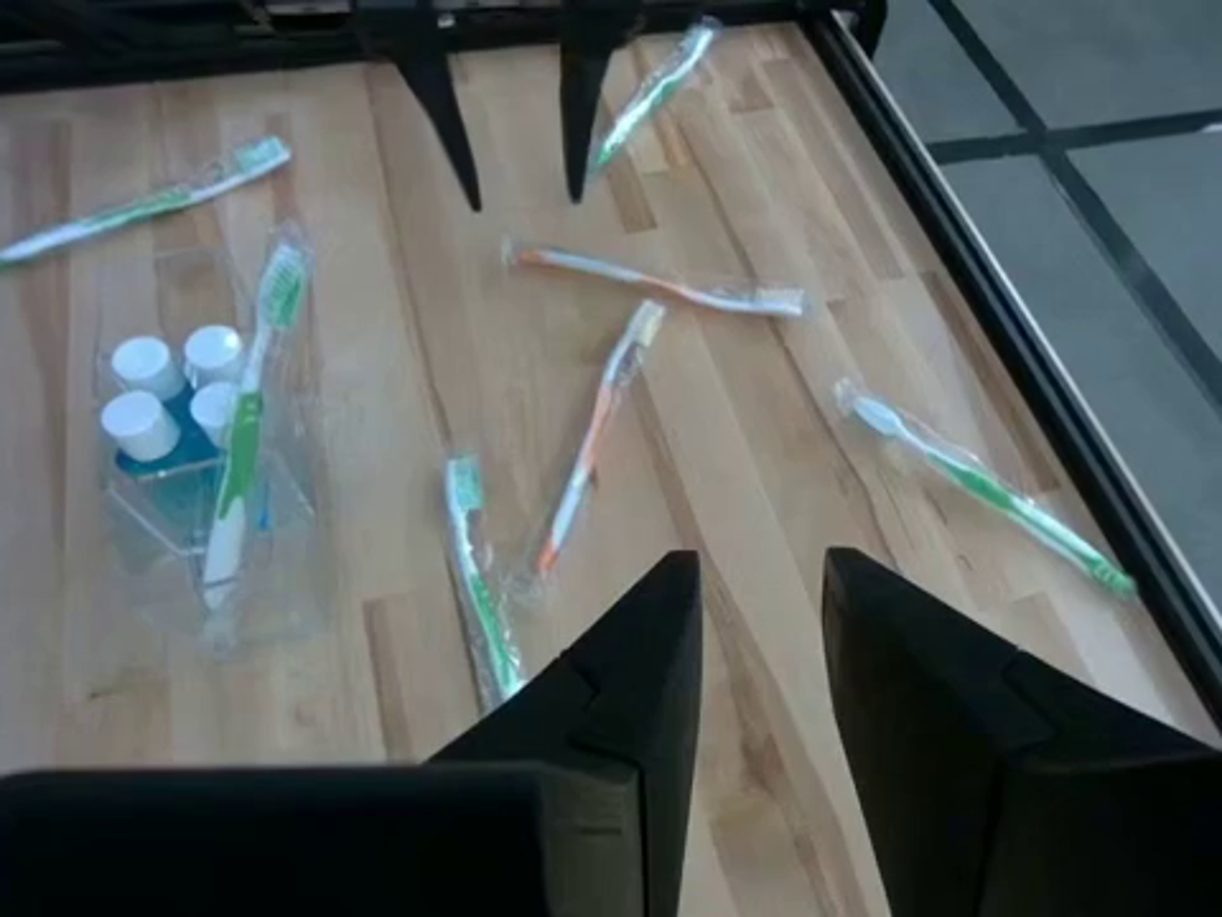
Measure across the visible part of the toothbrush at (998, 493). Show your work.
Real size ≈ 20.1 cm
Endpoints: (836, 385), (1134, 585)
Apparent size = √((1134 - 836)² + (585 - 385)²) = 359 px
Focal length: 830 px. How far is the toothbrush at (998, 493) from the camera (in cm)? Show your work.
Depth = focal length · real size / apparent size = 830 · 20.1 / 359 = 46.5 cm
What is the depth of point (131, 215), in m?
0.497
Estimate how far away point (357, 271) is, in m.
0.506
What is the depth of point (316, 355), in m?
0.473
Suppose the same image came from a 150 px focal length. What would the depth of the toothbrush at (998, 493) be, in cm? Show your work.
Depth = focal length · real size / apparent size = 150 · 20.1 / 359 = 8.4 cm
